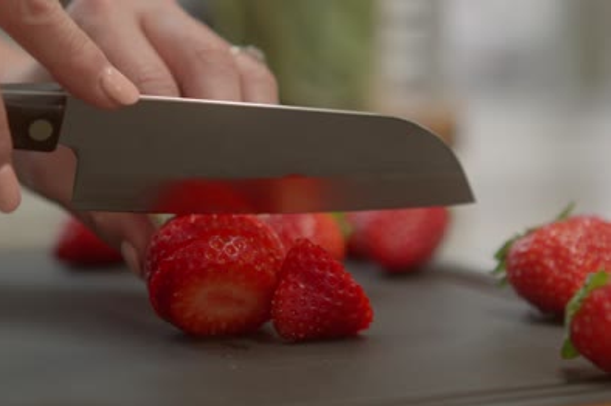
object width the black knife handle @ (34, 115)	2.2 cm
the red strawberry @ (214, 273) physical width	3.9 cm
the strawberry leaf @ (517, 237) long side	3.8 cm
the santoku knife @ (234, 154) width across	3.5 cm
3D distance between the black knife handle @ (34, 115) and the santoku knife @ (234, 154)	6.7 cm
